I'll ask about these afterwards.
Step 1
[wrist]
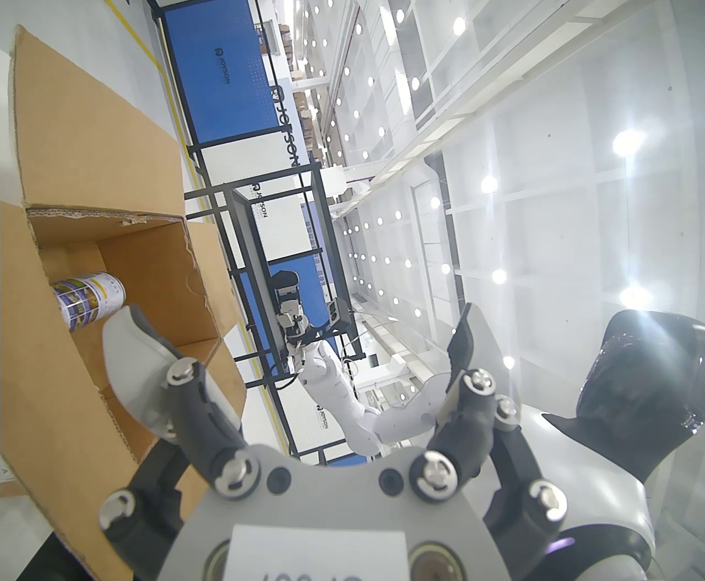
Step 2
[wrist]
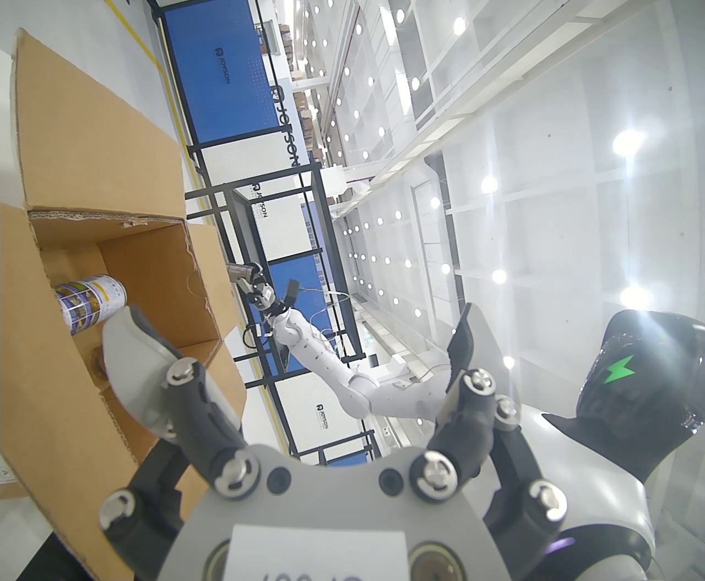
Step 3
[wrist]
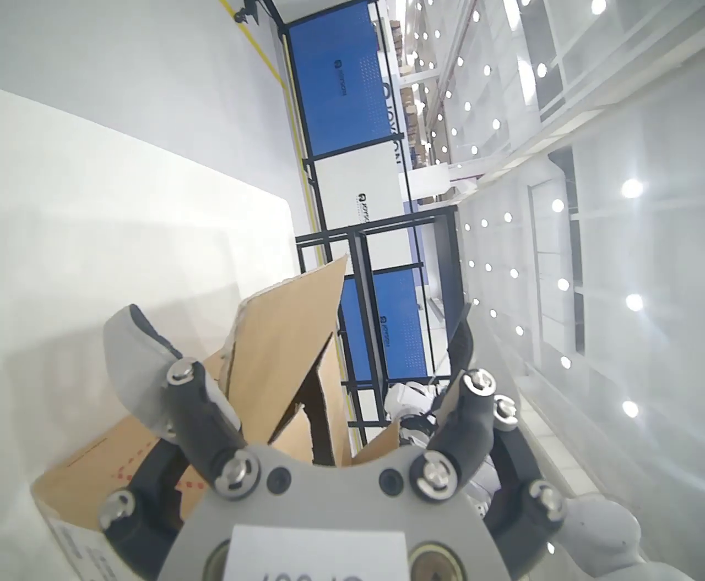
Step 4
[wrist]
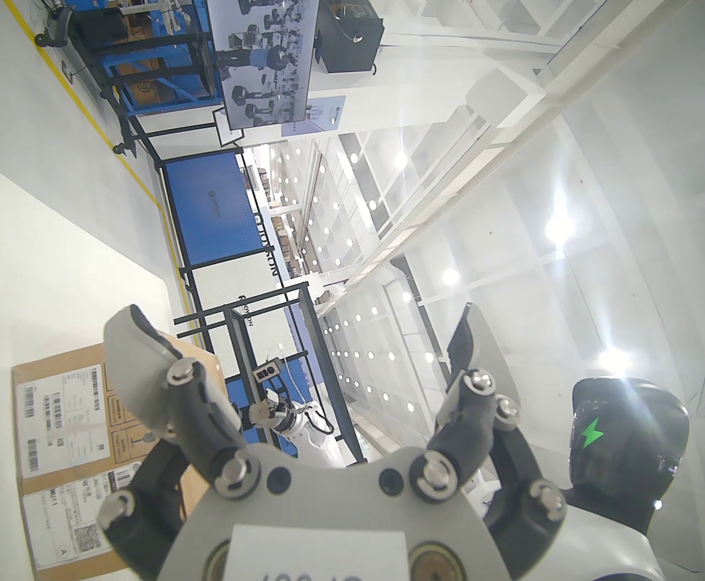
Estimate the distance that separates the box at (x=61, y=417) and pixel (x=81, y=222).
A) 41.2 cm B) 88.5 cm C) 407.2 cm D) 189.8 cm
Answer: D)
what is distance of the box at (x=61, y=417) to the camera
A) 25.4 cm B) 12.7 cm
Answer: A)
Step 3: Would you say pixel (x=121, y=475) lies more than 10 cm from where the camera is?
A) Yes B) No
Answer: A)
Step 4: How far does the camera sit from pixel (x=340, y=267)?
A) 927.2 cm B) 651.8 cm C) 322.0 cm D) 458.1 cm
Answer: B)
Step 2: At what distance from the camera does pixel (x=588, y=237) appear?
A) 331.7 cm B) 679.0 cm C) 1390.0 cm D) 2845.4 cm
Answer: A)
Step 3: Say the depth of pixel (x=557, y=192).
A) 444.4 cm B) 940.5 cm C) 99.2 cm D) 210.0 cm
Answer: A)
